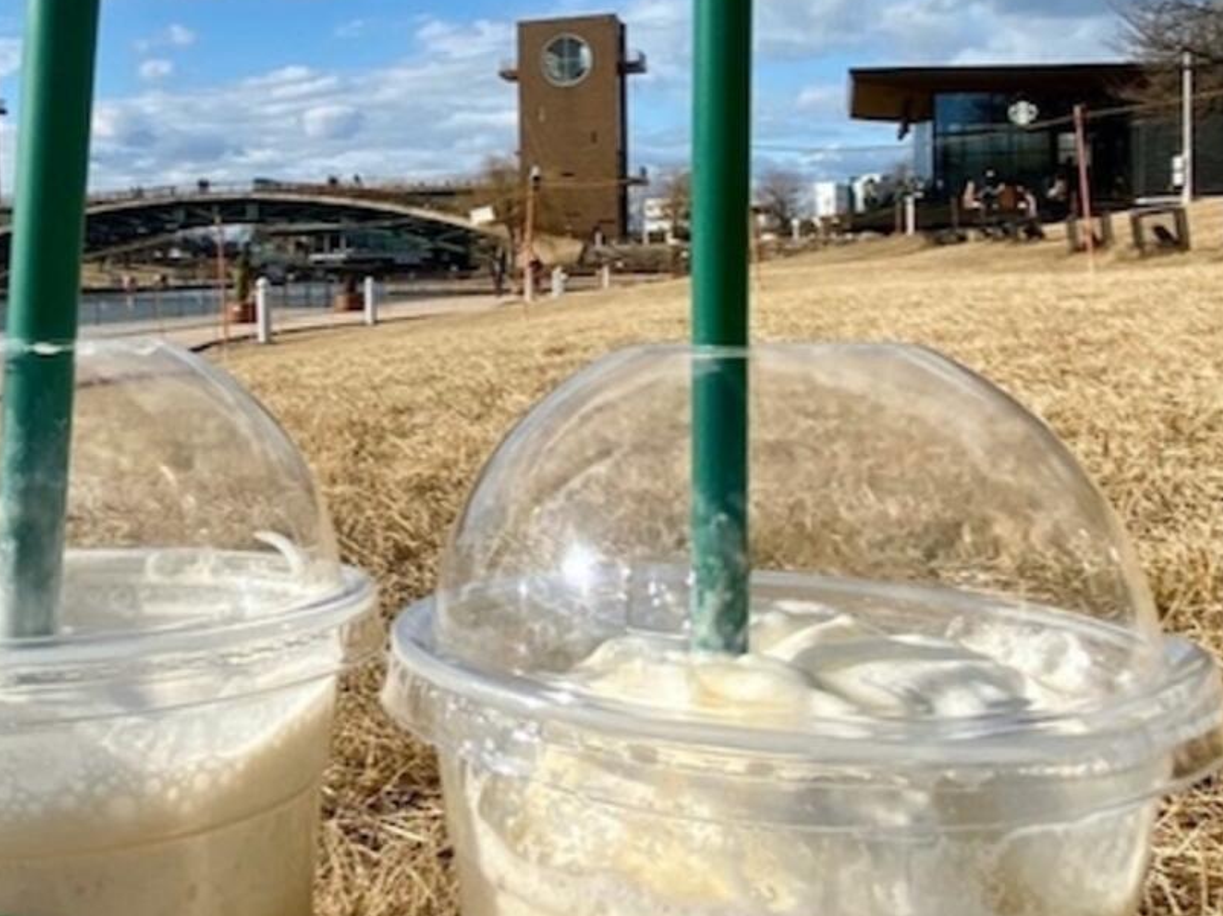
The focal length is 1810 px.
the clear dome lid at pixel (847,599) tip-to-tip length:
94 millimetres
